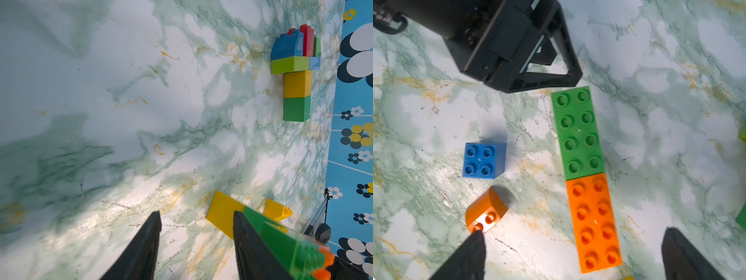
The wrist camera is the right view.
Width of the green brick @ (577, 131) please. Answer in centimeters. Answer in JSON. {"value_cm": 3.2}
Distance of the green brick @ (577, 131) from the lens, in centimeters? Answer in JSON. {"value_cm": 18.5}
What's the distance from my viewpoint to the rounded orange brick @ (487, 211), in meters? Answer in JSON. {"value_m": 0.240}
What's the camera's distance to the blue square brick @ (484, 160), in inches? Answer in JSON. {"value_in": 9.4}
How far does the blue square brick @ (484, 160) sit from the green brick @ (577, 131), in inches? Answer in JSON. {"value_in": 4.3}
